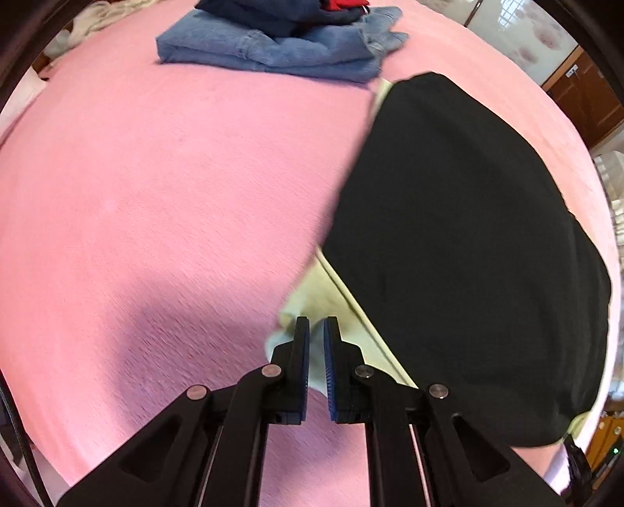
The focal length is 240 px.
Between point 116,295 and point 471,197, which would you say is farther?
point 471,197

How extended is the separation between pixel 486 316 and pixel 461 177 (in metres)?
0.11

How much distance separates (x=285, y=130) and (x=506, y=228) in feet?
0.66

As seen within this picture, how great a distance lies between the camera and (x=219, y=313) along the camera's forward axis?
12.3 centimetres

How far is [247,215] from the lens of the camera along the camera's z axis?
142mm

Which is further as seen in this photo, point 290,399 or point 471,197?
point 471,197

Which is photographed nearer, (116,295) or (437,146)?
(116,295)

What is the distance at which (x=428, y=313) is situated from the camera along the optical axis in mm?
140

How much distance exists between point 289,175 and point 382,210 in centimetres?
6.6

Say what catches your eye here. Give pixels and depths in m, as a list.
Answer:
- pink blanket (156, 187): 0.137 m

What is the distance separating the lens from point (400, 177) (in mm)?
160

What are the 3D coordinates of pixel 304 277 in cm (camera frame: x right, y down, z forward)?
(-0.4, 0.8, 13.4)

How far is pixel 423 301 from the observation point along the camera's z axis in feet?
0.46

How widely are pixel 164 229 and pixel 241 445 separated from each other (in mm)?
132

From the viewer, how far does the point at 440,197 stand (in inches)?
6.17

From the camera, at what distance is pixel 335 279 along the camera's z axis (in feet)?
0.44

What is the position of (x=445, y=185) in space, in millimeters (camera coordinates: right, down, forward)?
(105, -61, 160)

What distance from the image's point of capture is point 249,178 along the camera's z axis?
0.487ft
